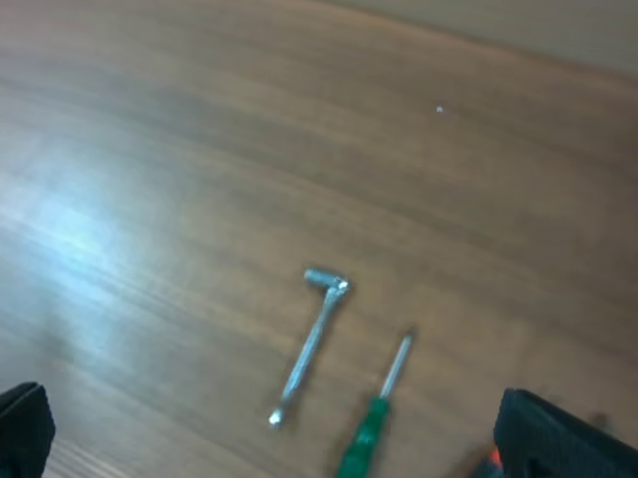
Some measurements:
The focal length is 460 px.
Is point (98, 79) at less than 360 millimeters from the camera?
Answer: No.
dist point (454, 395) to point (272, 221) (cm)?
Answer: I'd say 20.2 centimeters.
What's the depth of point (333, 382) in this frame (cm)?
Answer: 35.0 centimeters from the camera.
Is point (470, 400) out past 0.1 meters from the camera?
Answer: Yes.
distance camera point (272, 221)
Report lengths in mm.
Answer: Depth: 408 millimeters.
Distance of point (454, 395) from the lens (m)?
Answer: I'd estimate 0.350 meters.
